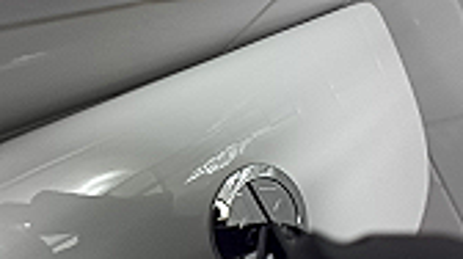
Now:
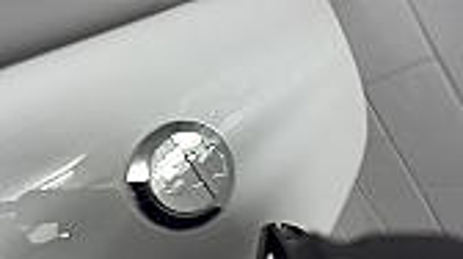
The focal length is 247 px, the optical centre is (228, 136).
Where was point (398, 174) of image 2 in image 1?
[453, 225]
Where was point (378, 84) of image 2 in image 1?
[440, 127]
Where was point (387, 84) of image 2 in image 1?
[450, 128]
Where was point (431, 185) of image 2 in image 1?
out of view
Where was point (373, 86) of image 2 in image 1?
[433, 129]
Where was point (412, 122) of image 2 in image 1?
out of view
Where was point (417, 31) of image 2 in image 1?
out of view
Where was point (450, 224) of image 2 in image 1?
out of view
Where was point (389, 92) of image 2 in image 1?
[452, 137]
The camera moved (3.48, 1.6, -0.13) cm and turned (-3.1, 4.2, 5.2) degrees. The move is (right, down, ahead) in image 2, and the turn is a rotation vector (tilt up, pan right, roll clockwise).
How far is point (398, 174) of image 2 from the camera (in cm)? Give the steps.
Same point in image 1: (453, 225)
Lens distortion: small
Corrected for the turn = (453, 225) rotated by (3.1, -4.2, -5.2) degrees = (425, 187)
Disparity in x = 425 - 398 = 27 px
Pixels from centre = 425 - 228 = 197 px
Depth = (focal length * move right - pixels from centre * move ahead) / disparity = (247 * 3.48 - 197 * (-0.13)) / 27 = (859.56 - (-25.61)) / 27 = 885.17 / 27 = 32.8 cm
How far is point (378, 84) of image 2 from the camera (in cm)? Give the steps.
Same point in image 1: (440, 127)
Lens distortion: small
Corrected for the turn = (440, 127) rotated by (3.1, -4.2, -5.2) degrees = (409, 97)
Disparity in x = 409 - 378 = 31 px
Pixels from centre = 409 - 228 = 181 px
Depth = (focal length * move right - pixels from centre * move ahead) / disparity = (247 * 3.48 - 181 * (-0.13)) / 31 = (859.56 - (-23.53)) / 31 = 883.09 / 31 = 28.5 cm
